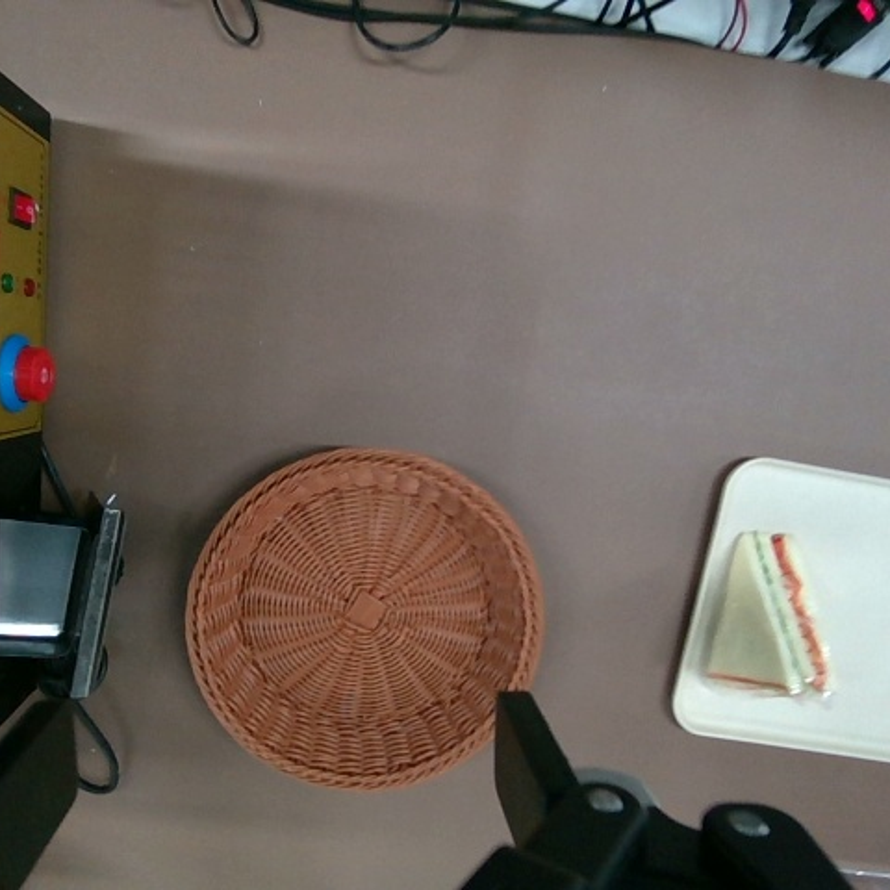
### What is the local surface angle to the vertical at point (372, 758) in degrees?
About 46°

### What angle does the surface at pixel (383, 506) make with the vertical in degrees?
About 82°

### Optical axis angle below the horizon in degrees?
About 81°

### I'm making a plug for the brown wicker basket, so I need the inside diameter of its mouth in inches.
About 10.8 inches

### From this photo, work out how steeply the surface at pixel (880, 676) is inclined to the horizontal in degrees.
About 0°

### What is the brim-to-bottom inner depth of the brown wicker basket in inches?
About 1.5 inches

